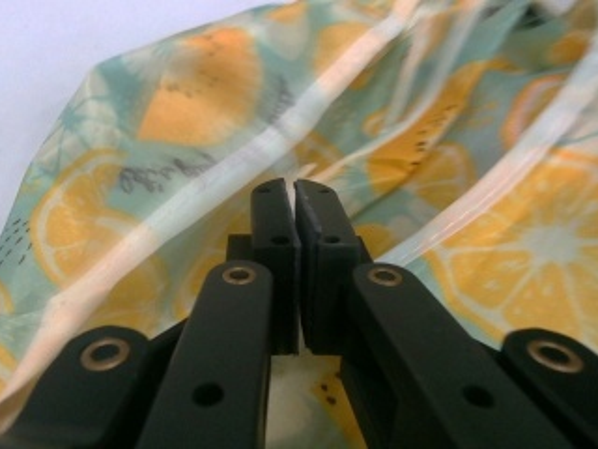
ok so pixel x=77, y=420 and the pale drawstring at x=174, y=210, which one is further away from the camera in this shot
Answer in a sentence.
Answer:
That would be the pale drawstring at x=174, y=210.
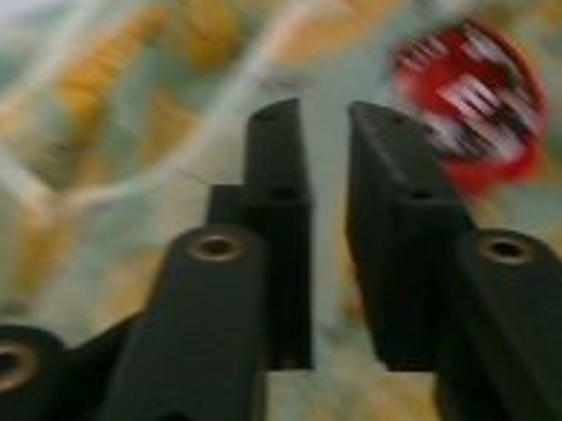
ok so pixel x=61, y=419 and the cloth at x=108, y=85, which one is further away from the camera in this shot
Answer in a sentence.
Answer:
That would be the cloth at x=108, y=85.
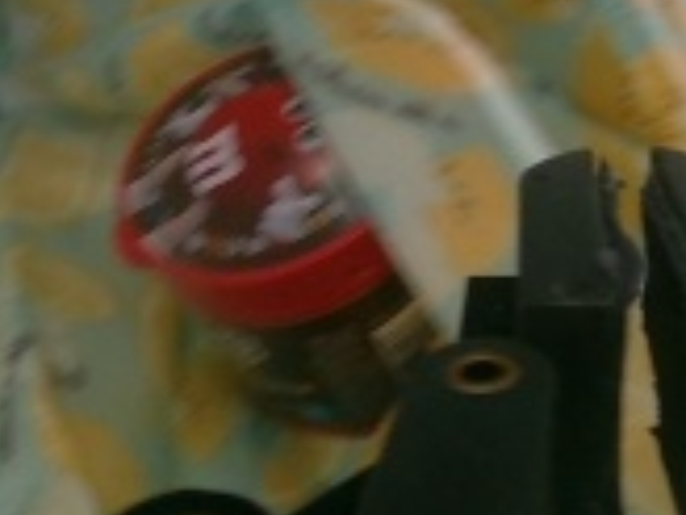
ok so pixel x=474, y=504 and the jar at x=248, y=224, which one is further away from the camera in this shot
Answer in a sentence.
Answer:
That would be the jar at x=248, y=224.
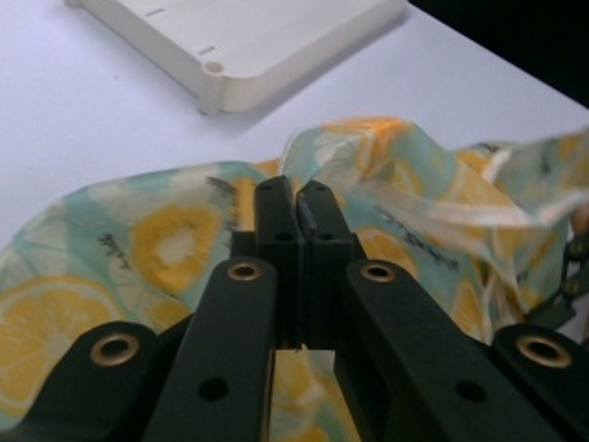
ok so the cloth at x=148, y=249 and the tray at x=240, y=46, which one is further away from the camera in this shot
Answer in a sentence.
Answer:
That would be the tray.
